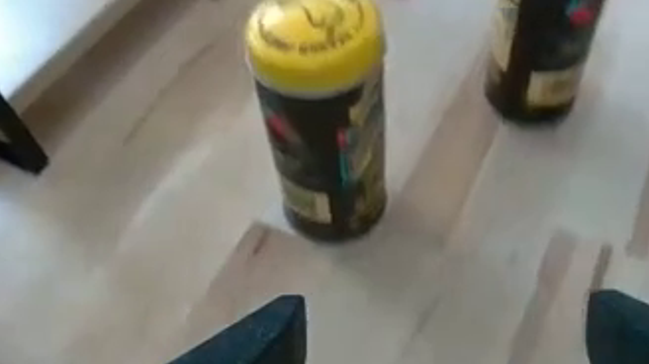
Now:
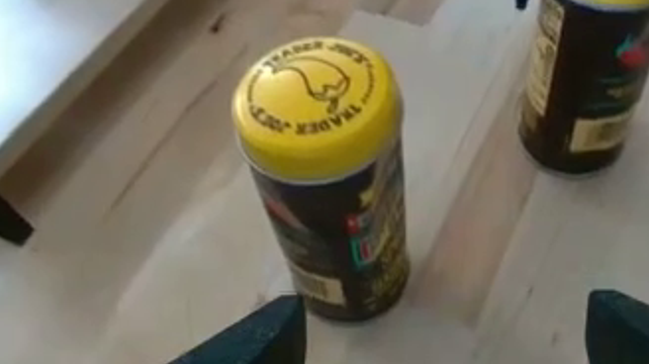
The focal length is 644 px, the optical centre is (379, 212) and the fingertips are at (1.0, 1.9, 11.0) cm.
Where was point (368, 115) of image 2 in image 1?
[359, 40]
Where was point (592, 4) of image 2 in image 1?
out of view
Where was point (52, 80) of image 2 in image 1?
[67, 30]
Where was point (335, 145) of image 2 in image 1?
[330, 63]
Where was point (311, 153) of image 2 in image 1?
[310, 69]
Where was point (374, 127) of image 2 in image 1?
[364, 51]
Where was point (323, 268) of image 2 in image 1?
[313, 182]
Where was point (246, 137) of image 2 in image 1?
[256, 55]
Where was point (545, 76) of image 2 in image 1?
[507, 33]
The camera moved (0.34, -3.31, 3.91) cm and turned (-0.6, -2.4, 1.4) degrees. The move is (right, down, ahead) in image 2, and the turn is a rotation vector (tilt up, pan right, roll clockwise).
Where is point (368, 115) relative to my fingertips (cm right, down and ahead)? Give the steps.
Match in image 1: (359, 40)
Lens distortion: small
With the camera's turn undone = (359, 40) rotated by (0.6, 2.4, -1.4) degrees = (382, 33)
Disparity in y = 33 - 115 = -82 px
Pixels from centre = 33 - 212 = -179 px
Depth = (focal length * move down - pixels from centre * move ahead) / disparity = (644 * (-3.31) - (-179) * 3.91) / (-82) = (-2131.64 - (-699.89)) / (-82) = -1431.75 / (-82) = 17.5 cm
Right of the camera = (x - centre x) * depth / focal length = (368 - 379) * 17.5 / 644 = -0.3 cm
Down from the camera = (y - centre y) * depth / focal length = (115 - 212) * 17.5 / 644 = -2.6 cm
From the fingertips = (right, down, depth) - fingertips = (-0.3, -2.6, 17.5) - (1.0, 1.9, 11.0) = (-1.3, -4.5, 6.5) cm
Between the fingers? no
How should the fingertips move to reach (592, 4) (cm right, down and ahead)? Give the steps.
Match in image 1: out of view, so can't triangulate
Estimated depth ≈ 21.8 cm
Right of the camera = (x - centre x) * depth / focal length = (592 - 379) * 21.8 / 644 = 7.2 cm
Down from the camera = (y - centre y) * depth / focal length = (4 - 212) * 21.8 / 644 = -7.0 cm
From the fingertips = (right, down, depth) - fingertips = (7.2, -7.0, 21.8) - (1.0, 1.9, 11.0) = (6.2, -8.9, 10.8) cm
Between the fingers? no
